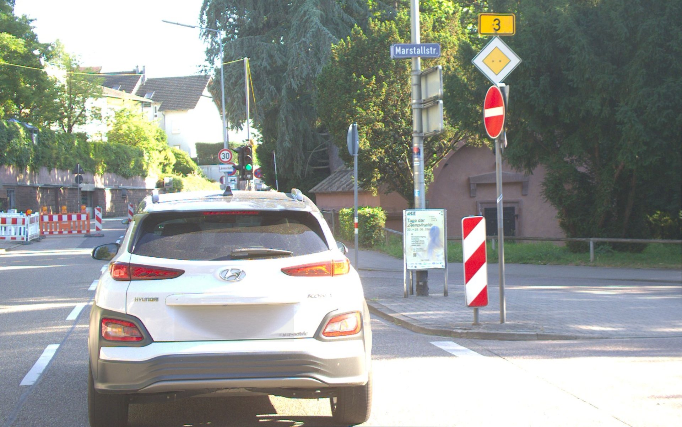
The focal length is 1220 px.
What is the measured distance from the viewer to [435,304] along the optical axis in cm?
1664

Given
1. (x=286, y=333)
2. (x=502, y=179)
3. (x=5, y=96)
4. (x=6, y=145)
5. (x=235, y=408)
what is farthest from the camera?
(x=5, y=96)

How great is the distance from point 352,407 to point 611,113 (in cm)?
2217

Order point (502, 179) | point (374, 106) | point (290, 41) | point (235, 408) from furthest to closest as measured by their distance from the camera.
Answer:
1. point (290, 41)
2. point (502, 179)
3. point (374, 106)
4. point (235, 408)

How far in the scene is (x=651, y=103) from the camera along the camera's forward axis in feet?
86.5

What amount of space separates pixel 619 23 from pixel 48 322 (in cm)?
1592

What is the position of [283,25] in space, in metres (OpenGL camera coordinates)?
(-2.52, 8.38, -55.98)

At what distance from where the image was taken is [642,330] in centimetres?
1408

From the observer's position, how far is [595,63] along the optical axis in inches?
1046

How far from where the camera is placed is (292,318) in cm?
705

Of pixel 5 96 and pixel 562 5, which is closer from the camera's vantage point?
pixel 562 5

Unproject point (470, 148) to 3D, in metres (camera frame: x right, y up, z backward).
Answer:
(4.39, 2.02, -40.67)

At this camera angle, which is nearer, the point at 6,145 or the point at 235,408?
the point at 235,408

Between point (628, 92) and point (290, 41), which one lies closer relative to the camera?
point (628, 92)

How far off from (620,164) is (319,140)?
27404mm

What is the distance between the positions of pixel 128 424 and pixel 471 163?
113ft

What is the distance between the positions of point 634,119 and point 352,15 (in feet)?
93.3

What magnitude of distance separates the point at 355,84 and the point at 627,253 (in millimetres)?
10067

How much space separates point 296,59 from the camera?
171 ft

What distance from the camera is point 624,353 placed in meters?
12.1

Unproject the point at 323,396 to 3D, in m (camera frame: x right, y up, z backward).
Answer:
(-0.09, -1.07, -6.99)

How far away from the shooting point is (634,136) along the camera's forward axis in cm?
2654

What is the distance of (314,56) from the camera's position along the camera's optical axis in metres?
49.8
